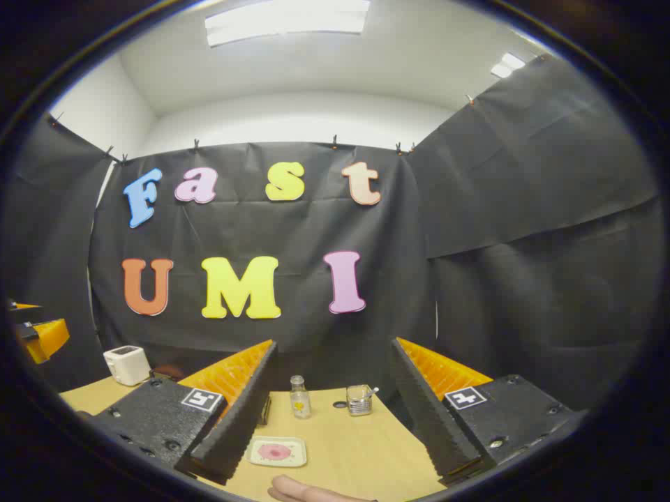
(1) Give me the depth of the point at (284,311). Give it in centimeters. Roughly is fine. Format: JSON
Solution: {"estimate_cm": 89}
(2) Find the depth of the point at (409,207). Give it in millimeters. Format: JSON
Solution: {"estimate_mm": 1113}
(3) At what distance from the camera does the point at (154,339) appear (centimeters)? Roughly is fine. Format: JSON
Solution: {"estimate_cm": 70}
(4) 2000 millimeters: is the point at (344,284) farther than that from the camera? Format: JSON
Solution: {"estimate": false}
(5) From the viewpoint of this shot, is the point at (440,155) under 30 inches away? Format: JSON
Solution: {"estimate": false}
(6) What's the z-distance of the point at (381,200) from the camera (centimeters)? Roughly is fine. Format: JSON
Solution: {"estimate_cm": 109}
